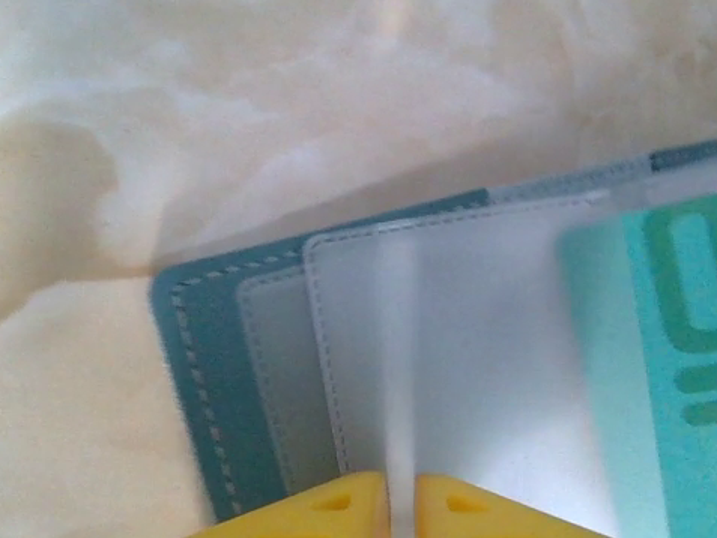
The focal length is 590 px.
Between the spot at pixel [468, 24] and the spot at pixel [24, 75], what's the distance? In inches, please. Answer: About 3.1 in, straight-line.
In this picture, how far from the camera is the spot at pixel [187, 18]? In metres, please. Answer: It's 0.098 m away.
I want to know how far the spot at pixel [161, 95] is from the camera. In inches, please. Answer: Approximately 3.7 in.
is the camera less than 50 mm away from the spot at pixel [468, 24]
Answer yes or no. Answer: No
